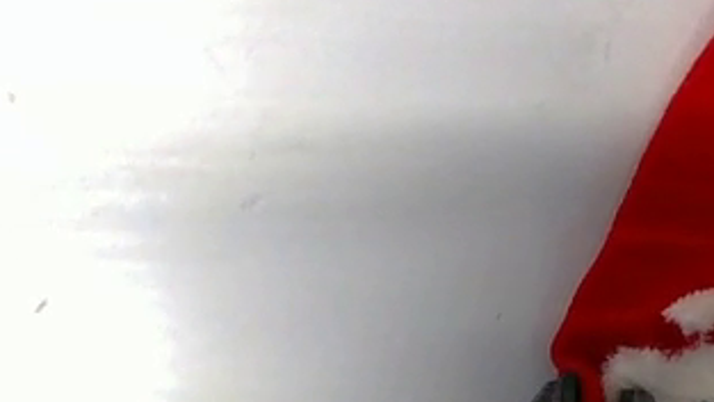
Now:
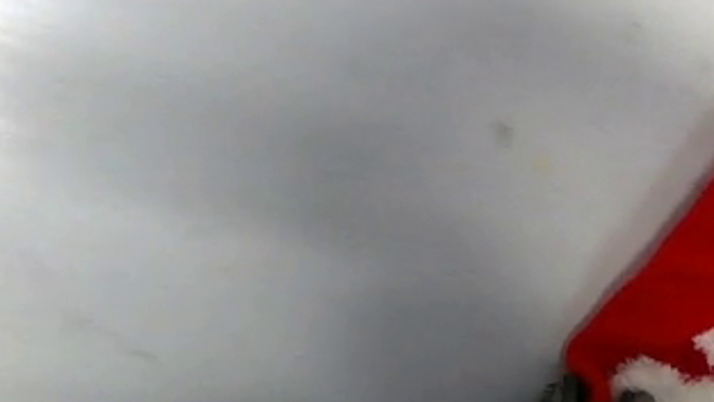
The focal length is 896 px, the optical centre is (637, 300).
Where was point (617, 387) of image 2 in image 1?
moved
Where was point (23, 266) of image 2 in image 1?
out of view
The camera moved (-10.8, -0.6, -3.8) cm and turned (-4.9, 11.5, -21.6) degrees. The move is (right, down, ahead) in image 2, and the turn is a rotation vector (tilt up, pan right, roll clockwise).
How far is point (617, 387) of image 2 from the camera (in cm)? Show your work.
In image 1: it moved, so can't triangulate
Depth ≈ 14.9 cm
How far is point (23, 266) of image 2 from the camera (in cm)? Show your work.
In image 1: out of view, so can't triangulate
Depth ≈ 11.0 cm
